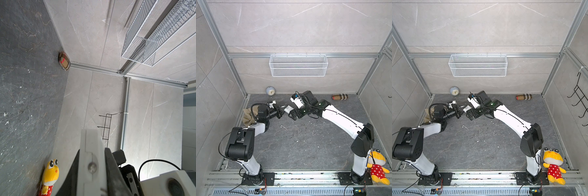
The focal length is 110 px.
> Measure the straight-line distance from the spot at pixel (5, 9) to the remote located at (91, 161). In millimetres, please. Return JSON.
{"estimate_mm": 305}
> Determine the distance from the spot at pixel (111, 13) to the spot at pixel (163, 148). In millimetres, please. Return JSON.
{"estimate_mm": 909}
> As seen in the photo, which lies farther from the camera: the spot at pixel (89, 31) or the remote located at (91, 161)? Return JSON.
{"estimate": "spot at pixel (89, 31)"}
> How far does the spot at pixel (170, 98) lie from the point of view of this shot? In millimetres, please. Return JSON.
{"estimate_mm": 908}
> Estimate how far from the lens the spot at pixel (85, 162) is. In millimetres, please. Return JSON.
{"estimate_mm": 67}
